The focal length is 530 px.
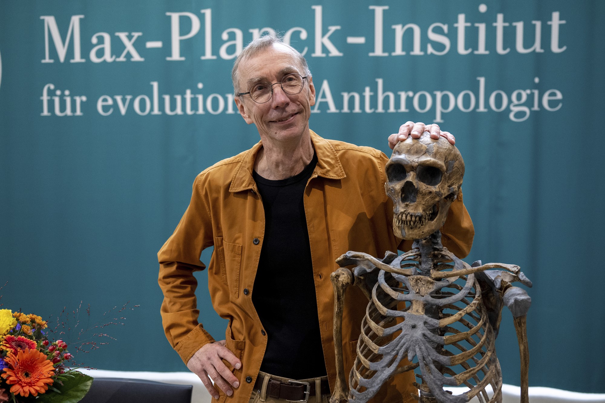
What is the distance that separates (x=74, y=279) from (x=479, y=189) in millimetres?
2121

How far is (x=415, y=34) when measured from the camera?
2.50 m

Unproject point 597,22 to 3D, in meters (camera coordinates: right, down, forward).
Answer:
(1.33, -0.81, 2.40)

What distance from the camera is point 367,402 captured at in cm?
145

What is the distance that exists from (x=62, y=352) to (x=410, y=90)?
6.12 feet

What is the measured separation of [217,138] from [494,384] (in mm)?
1877

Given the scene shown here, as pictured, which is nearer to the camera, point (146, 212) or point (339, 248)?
point (339, 248)

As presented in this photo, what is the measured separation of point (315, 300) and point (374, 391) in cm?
49

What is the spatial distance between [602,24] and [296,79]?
5.39 feet

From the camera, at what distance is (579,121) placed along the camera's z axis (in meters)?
2.46

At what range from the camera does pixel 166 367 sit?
111 inches

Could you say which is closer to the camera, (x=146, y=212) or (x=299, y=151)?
(x=299, y=151)

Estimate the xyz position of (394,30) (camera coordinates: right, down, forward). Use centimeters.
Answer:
(43, -81, 252)

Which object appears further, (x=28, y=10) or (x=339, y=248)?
(x=28, y=10)

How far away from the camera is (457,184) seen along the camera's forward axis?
1.34m

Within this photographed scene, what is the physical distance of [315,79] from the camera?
2.59 m

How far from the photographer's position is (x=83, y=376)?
1365 mm

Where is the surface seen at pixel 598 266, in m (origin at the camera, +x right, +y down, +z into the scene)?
(1.39, 0.31, 2.50)

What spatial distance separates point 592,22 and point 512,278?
5.75 ft

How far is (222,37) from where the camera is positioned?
2623 millimetres

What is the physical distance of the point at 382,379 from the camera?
3.79 ft
